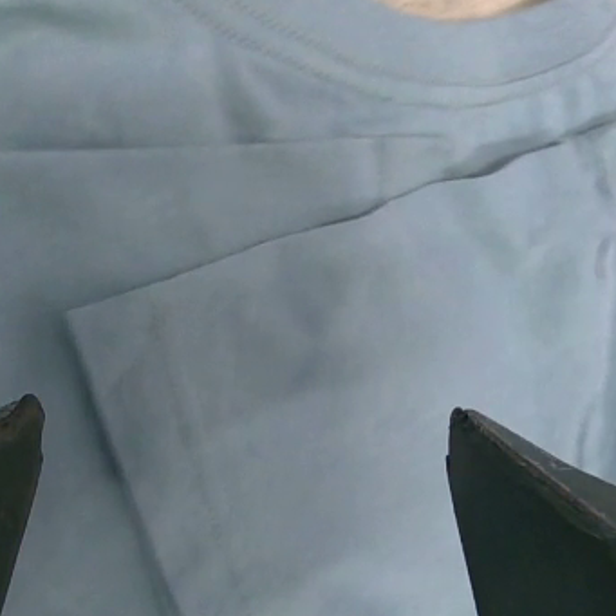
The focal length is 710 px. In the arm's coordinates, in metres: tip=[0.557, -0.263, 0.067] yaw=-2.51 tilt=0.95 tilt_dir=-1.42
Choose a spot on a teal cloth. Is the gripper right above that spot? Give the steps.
Teal cloth: at (118, 168)
Spot straight below the gripper: (157, 392)
Offset right in the image: about -0.011 m
Offset up in the image: about 0.056 m
Image right, in the arm's axes = (cos(yaw), sin(yaw)) = (cos(-2.51), sin(-2.51)) = (-0.807, -0.590)
Image up, in the arm's axes = (-sin(yaw), cos(yaw)) = (0.590, -0.807)
Move = offset right * image right + offset up * image up = -0.011 * (-0.807, -0.590) + 0.056 * (0.590, -0.807) = (0.042, -0.039) m
New position = tip + move = (0.557, -0.263) + (0.042, -0.039) = (0.599, -0.302) m
Distance to move = sqrt(0.042^2 + (-0.039)^2) = 0.057 m
Lined up (within 0.02 m)? 0.057 >= 0.02, so no
